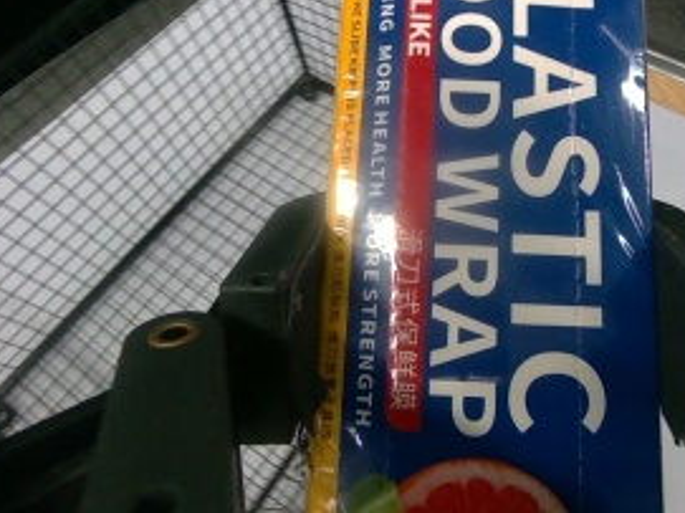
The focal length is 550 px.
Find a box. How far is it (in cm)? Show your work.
Location: (516, 198)
Endpoints: (337, 212), (650, 207)
Size in the image = √((650 − 337)² + (212 − 207)²) = 313 px
Actual size ≈ 4.9 cm
Depth = focal length × actual size / size in the image = 550 × 4.9 / 313 = 8.6 cm
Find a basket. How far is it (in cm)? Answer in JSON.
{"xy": [74, 198], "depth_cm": 39.4}
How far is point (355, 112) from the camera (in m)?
0.090
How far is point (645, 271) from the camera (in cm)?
8.4
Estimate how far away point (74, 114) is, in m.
0.429
